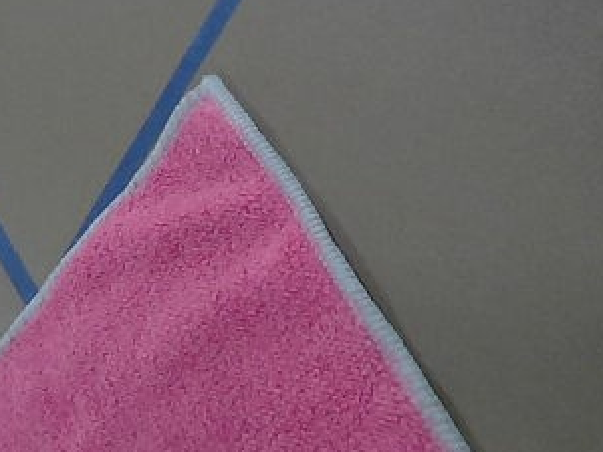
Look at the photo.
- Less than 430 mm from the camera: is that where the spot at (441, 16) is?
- Yes.
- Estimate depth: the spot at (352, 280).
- Estimated at 258 mm.
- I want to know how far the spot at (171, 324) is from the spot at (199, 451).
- About 43 mm apart.
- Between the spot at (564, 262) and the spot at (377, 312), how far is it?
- Roughly 54 mm in a straight line.
